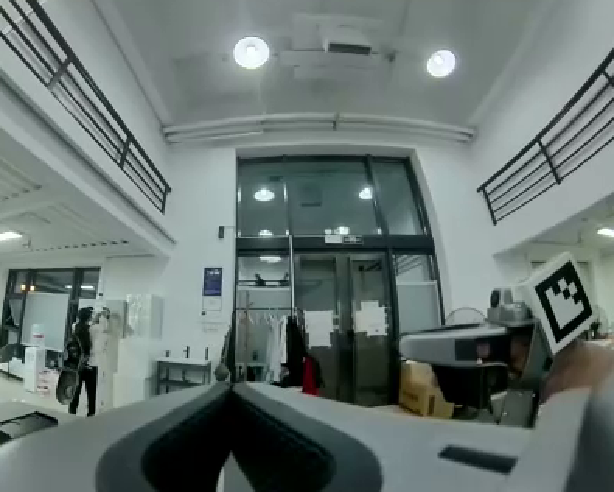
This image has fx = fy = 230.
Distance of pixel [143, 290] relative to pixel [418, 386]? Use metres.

4.435m

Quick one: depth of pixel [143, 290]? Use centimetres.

310.5cm

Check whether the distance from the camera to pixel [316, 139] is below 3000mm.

no

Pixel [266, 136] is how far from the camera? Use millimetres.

4515mm

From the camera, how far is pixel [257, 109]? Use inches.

169.2in

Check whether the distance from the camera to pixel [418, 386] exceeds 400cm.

no

